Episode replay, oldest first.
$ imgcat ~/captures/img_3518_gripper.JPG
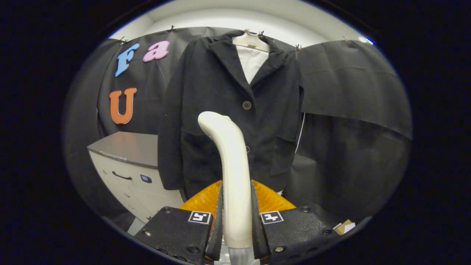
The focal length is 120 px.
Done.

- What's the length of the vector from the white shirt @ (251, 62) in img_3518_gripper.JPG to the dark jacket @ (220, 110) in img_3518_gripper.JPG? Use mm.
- It comes to 195 millimeters.
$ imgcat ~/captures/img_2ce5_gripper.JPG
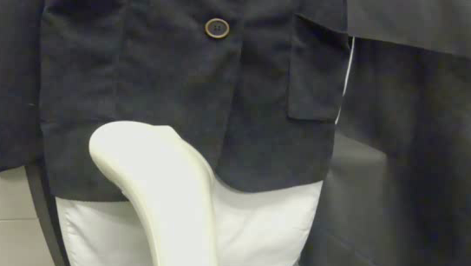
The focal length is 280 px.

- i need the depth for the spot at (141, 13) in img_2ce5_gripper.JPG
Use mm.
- I'd say 239 millimeters.
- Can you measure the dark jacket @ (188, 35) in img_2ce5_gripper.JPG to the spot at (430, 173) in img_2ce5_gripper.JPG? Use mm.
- They're about 743 millimeters apart.
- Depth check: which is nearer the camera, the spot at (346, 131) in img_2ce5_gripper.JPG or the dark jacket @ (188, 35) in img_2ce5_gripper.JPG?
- It looks like the dark jacket @ (188, 35) in img_2ce5_gripper.JPG is nearer.
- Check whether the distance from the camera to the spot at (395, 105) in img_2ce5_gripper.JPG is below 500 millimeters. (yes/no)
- No
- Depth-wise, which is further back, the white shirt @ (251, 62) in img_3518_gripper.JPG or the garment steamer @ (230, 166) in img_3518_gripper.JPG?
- The white shirt lies farther out.
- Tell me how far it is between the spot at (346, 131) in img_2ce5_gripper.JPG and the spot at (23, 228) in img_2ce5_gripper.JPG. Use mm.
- Straight line: 985 millimeters.
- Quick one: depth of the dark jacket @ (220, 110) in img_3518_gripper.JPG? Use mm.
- The dark jacket @ (220, 110) in img_3518_gripper.JPG sits about 281 millimeters away.
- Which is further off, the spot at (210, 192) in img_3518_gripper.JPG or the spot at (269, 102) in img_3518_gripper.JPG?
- The spot at (269, 102) in img_3518_gripper.JPG is more distant.
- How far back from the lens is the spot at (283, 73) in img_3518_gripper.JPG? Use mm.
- About 304 millimeters.
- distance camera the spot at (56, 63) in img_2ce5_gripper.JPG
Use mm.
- Roughly 223 millimeters.
